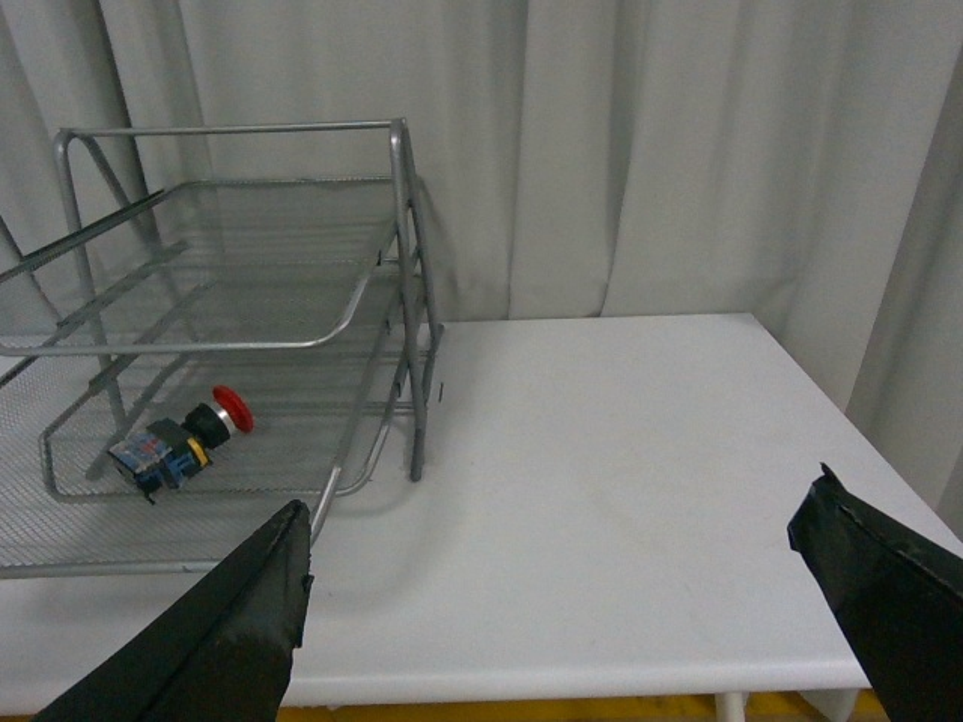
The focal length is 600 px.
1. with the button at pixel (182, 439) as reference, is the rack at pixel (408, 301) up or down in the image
up
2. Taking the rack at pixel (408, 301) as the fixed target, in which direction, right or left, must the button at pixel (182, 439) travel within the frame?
right
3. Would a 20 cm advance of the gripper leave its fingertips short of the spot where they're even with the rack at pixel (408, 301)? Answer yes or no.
yes
